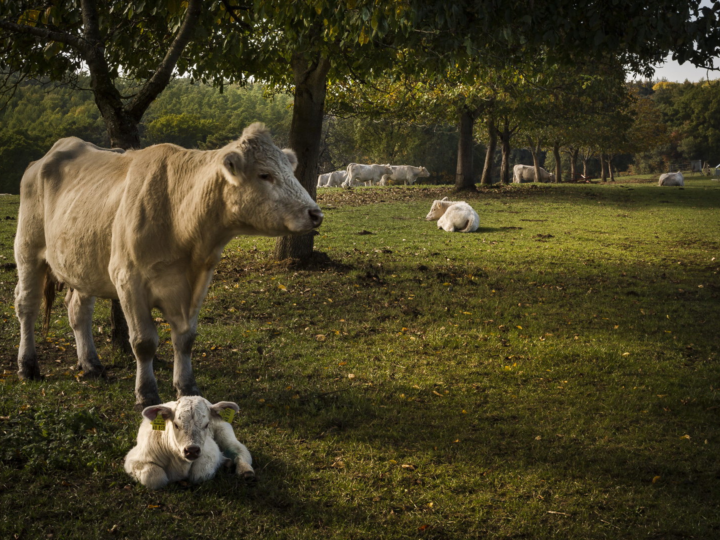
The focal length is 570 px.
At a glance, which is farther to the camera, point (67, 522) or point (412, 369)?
point (412, 369)

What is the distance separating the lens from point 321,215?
174 inches

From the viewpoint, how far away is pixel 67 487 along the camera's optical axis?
13.3ft

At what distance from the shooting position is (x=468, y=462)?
4.78 metres

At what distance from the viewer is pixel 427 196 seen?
28226 mm

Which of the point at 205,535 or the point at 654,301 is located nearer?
the point at 205,535

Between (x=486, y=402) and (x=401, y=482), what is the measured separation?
191 cm

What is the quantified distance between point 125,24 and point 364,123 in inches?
1449

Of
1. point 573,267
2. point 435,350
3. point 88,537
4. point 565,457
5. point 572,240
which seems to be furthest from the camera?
point 572,240

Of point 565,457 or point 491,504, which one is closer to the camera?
point 491,504

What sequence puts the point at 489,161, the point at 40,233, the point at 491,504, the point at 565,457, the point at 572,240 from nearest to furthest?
the point at 491,504
the point at 565,457
the point at 40,233
the point at 572,240
the point at 489,161

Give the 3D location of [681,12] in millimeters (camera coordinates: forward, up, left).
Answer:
(6293, 2839, -3543)

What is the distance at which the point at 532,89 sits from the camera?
69.3ft

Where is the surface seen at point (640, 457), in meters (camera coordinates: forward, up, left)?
(4.94, -1.63, -2.43)

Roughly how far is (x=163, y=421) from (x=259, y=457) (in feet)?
3.18

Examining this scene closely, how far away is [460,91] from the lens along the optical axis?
19382 millimetres

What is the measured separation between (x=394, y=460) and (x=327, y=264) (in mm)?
7630

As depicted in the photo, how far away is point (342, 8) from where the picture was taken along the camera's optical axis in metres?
7.56

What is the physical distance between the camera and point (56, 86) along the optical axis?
9.43 meters

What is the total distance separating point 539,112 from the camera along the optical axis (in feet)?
90.0

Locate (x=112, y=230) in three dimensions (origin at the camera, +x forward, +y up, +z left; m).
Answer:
(5.17, 0.36, 2.27)

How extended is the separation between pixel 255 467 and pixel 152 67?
8335mm

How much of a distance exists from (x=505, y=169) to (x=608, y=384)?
3217 cm
